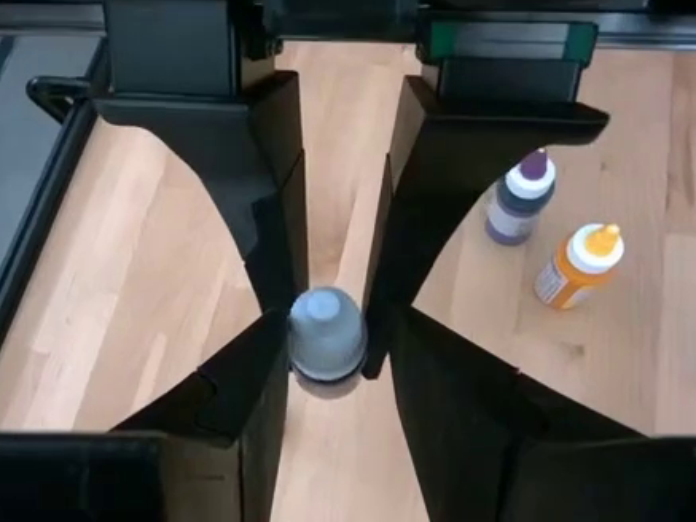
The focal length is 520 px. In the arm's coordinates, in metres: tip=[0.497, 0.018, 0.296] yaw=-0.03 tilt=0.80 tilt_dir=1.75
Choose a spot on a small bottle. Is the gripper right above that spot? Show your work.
Small bottle: pixel (325, 331)
Where the gripper would land: (345, 330)
Offset right in the image ≈ -0.003 m
Offset up in the image ≈ -0.002 m
Image right, in the arm's axes = (cos(yaw), sin(yaw)) = (cos(-0.03), sin(-0.03)) = (1.000, -0.030)
Image up, in the arm's axes = (-sin(yaw), cos(yaw)) = (0.030, 1.000)
Move = offset right × image right + offset up × image up = -0.003 × (1.000, -0.030) + (-0.002) × (0.030, 1.000) = (-0.003, -0.002) m
Target = tip + move = (0.497, 0.018) + (-0.003, -0.002) = (0.494, 0.016) m
Length of the move = √((-0.003)² + (-0.002)²) = 0.004 m
Lined up (within 0.02 m)? 0.004 < 0.02, so yes
